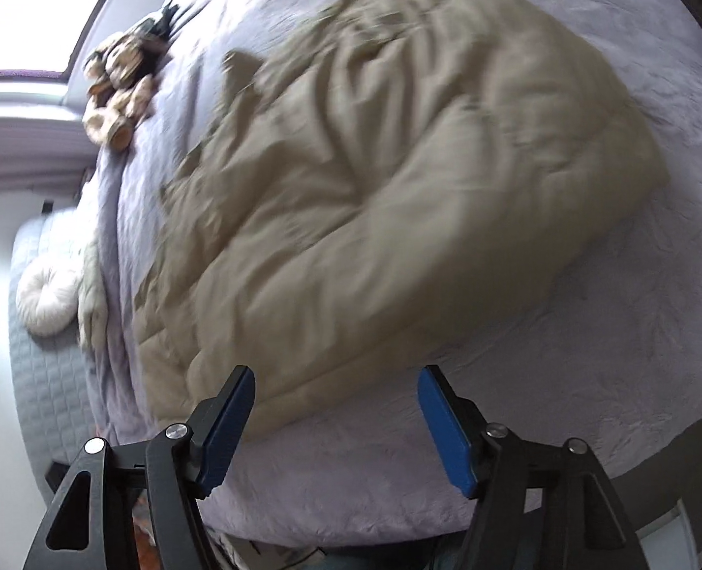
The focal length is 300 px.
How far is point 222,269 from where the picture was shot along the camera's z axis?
9.58 inches

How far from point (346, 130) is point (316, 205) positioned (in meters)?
0.053

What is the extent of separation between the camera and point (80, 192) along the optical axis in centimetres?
127.5

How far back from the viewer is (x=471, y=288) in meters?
0.130

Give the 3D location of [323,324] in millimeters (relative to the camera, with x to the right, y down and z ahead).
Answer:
(-16, 23, 179)

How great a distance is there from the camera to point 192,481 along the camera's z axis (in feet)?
0.187

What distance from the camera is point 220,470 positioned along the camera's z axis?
70 millimetres

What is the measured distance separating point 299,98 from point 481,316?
19.4 centimetres

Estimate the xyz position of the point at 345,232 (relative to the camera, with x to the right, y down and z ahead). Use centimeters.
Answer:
(-0.3, -3.0, 17.2)

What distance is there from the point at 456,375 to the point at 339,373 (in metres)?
0.079

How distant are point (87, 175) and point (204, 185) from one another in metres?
1.938

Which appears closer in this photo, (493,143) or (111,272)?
(493,143)

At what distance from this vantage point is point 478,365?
0.179 metres

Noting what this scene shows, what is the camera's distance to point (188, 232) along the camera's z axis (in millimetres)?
278

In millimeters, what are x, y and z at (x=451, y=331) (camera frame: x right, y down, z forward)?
(50, 23, 144)

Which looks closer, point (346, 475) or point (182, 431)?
point (182, 431)

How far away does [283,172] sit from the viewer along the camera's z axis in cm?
20.6

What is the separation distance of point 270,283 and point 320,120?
0.122 meters

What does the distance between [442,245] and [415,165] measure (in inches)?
1.78

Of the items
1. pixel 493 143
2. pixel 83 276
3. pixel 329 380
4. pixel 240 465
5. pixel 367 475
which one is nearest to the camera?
pixel 493 143

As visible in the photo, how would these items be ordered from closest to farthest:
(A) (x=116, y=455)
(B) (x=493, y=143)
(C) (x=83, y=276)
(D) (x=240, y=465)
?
(A) (x=116, y=455)
(B) (x=493, y=143)
(D) (x=240, y=465)
(C) (x=83, y=276)

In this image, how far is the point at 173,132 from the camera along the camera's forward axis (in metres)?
0.447

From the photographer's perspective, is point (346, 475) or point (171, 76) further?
point (171, 76)
